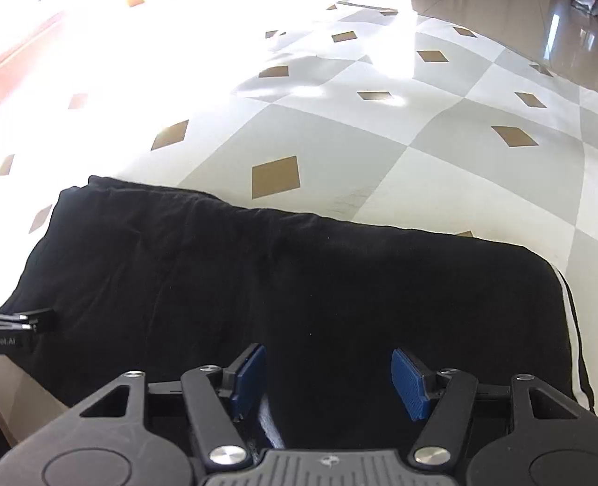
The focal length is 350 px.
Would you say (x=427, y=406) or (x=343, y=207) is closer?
(x=427, y=406)

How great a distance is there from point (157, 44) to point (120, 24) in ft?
0.474

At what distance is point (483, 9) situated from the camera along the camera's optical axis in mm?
1810

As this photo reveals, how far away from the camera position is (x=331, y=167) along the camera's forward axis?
0.307 meters

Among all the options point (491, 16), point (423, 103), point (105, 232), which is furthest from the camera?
point (491, 16)

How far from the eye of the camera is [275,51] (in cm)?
56.7

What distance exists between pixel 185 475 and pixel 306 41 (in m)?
0.673

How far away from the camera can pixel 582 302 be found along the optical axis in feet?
0.636

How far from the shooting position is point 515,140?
0.302 m

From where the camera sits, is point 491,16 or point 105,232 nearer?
point 105,232

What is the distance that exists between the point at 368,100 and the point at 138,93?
1.417 ft

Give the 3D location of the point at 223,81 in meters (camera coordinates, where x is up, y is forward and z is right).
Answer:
(0.240, 0.470, -0.115)

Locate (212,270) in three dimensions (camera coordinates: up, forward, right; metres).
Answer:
(-0.017, 0.218, -0.055)

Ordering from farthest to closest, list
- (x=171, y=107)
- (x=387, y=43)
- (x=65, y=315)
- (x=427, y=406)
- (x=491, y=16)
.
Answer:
(x=491, y=16), (x=387, y=43), (x=171, y=107), (x=65, y=315), (x=427, y=406)

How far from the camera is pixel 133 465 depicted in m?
0.048

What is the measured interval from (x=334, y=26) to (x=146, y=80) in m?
0.383

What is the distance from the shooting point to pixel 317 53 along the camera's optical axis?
1.710 feet

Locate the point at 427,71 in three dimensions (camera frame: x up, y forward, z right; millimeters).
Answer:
(260, 448, 184)

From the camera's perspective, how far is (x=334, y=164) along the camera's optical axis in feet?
1.013

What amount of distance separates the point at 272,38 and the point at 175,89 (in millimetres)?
253

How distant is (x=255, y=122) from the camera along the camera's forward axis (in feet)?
1.208

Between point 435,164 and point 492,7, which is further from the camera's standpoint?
point 492,7
